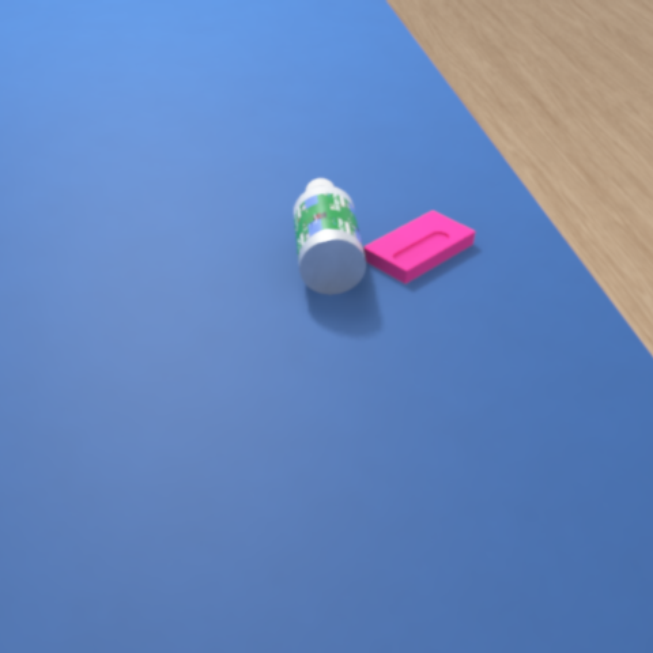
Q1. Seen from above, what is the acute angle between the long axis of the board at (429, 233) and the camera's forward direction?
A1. 43°

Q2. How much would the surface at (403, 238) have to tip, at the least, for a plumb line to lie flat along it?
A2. 89°

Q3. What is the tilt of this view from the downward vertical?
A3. 52°

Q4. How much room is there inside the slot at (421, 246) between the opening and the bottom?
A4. 4 mm

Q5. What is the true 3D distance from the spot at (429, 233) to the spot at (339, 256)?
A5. 130 mm

